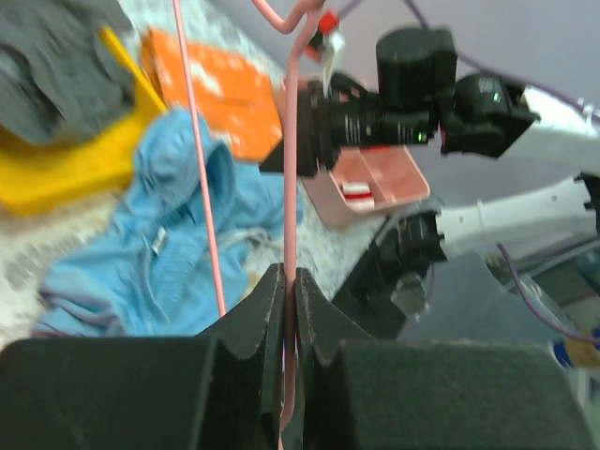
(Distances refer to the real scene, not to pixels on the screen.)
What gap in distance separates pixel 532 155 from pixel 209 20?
0.72 meters

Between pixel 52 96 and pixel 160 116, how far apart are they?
13.2 centimetres

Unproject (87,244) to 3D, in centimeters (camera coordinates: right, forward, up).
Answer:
(-25.5, 45.4, -2.0)

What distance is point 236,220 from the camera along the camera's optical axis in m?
0.55

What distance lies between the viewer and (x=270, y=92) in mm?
719

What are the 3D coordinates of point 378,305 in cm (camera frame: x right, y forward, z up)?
(14.7, 63.2, -13.2)

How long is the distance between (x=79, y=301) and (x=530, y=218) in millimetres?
564

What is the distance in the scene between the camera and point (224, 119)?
0.62m

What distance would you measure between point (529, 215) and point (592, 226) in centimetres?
7.1

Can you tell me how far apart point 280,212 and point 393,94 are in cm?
28.7

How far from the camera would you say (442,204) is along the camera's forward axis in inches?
34.50

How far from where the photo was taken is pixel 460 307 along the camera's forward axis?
0.74 m

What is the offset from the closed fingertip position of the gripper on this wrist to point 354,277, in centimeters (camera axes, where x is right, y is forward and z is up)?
(11.0, 49.6, -6.7)

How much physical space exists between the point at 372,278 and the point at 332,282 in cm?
8.1

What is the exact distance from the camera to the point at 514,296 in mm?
839

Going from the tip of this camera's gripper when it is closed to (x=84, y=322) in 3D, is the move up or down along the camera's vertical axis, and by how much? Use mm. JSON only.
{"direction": "down", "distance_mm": 79}

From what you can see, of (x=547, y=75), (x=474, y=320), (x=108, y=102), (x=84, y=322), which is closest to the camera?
(x=84, y=322)

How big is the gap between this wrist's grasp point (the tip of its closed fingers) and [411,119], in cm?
29.0

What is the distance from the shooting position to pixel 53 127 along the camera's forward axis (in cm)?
46.5

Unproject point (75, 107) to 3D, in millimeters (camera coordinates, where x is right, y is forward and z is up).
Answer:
(-303, 507, 169)

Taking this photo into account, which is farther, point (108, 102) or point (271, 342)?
point (108, 102)

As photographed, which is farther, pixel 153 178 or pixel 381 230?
pixel 381 230

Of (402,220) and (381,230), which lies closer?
(402,220)

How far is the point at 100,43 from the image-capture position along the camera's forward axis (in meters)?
0.57

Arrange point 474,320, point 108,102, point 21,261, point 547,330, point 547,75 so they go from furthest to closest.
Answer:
point 547,330
point 474,320
point 547,75
point 108,102
point 21,261

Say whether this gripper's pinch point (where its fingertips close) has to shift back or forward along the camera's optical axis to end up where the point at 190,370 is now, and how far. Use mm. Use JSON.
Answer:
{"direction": "back", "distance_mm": 114}

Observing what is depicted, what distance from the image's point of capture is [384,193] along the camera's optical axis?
2.449ft
